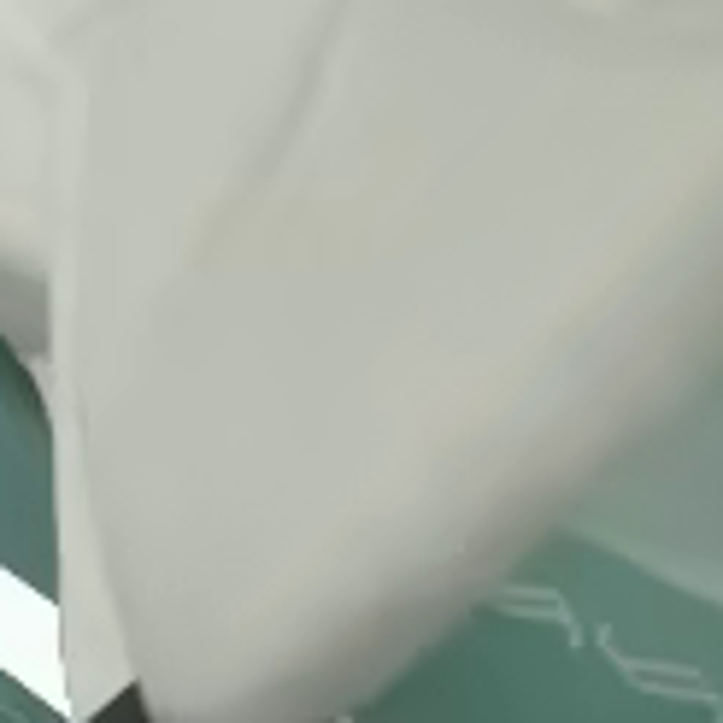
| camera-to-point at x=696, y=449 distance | 28.5 cm. |
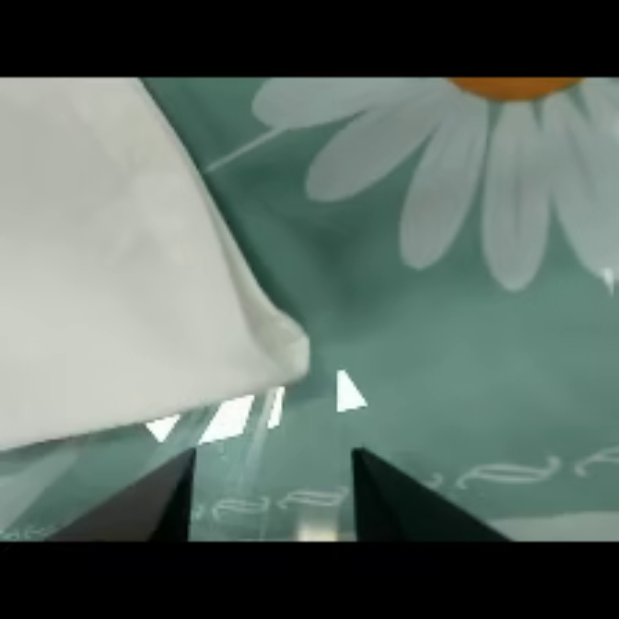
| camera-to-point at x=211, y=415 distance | 24.3 cm. |
